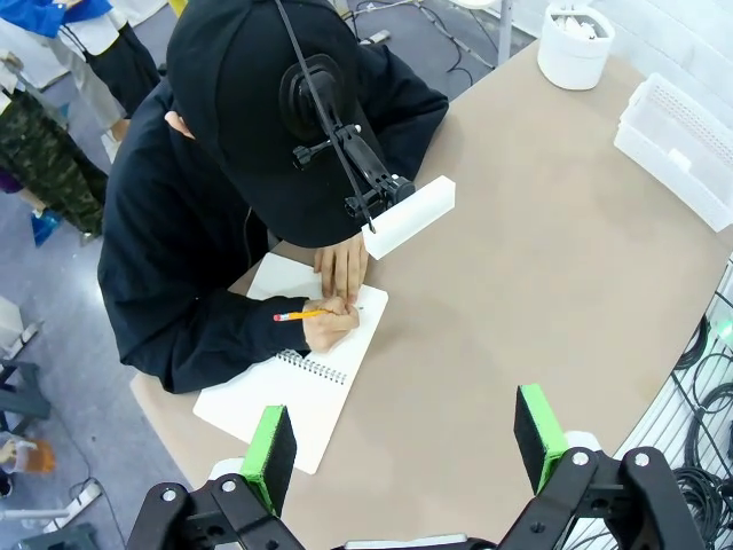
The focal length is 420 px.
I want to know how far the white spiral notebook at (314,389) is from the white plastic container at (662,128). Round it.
About 82 cm.

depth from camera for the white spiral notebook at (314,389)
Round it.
About 57 cm.

